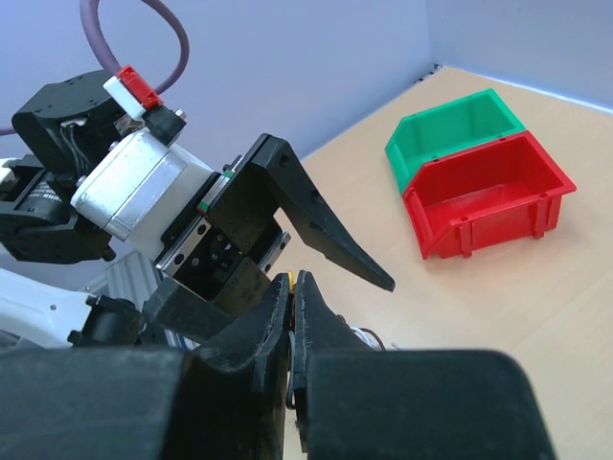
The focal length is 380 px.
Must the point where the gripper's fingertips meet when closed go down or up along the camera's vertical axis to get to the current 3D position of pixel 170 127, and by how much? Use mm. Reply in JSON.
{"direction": "up", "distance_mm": 65}

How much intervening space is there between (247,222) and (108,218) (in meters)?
0.076

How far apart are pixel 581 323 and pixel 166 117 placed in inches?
17.58

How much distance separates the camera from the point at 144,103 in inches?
6.36

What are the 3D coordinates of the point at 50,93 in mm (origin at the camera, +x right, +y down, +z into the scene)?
(-147, -79, 213)

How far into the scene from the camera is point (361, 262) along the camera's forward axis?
0.800 ft

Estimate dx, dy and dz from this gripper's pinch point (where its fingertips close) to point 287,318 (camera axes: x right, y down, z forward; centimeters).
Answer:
(0.0, 0.3, -5.2)

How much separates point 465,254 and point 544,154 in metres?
0.152

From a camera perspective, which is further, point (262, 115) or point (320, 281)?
point (262, 115)

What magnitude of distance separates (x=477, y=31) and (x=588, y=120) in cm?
26.6

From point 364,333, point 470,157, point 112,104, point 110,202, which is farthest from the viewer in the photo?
point 470,157

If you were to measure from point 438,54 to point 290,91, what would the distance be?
354 millimetres

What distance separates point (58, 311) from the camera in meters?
0.421

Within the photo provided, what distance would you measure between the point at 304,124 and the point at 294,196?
0.593 meters

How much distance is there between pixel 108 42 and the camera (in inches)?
21.79

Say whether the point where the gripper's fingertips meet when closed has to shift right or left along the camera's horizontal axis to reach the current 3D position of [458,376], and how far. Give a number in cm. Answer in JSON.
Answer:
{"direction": "right", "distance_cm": 1.8}

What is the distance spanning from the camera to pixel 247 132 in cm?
73.2

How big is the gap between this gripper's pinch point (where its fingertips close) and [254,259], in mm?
97

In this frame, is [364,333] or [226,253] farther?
[364,333]

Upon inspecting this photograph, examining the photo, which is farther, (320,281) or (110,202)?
(320,281)

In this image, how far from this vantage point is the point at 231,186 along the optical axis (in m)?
0.208

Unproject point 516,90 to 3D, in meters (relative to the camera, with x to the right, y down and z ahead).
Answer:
(0.377, -0.257, 0.677)

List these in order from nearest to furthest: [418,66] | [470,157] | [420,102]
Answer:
1. [470,157]
2. [420,102]
3. [418,66]

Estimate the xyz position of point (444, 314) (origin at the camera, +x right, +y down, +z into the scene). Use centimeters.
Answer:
(16.4, 9.9, 45.4)

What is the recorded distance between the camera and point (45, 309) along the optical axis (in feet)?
1.354

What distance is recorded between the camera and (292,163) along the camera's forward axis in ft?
0.728

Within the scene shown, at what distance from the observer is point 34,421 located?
0.030m
